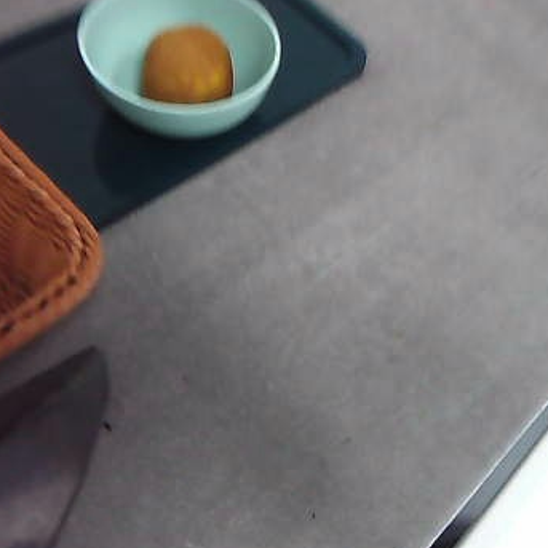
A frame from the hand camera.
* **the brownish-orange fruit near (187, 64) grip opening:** 5.3 cm.
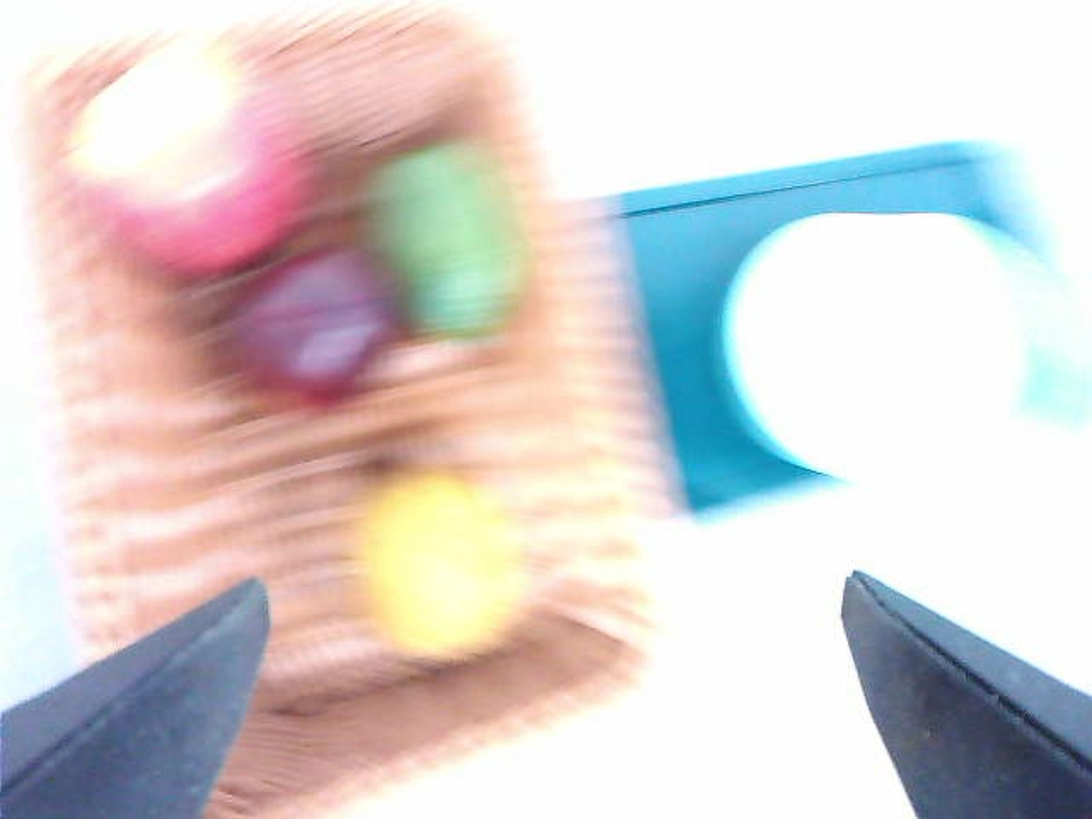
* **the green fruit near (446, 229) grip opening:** 5.6 cm.
